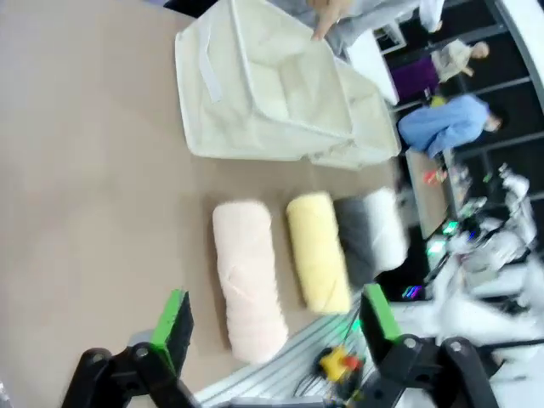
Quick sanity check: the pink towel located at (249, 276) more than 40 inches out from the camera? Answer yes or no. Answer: no
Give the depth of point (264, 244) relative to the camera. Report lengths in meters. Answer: 0.408 meters
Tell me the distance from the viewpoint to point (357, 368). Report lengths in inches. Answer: 32.6 inches
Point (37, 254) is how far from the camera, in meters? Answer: 0.243 meters
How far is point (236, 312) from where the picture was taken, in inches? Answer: 15.1 inches
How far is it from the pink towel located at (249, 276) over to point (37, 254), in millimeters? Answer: 254 millimeters
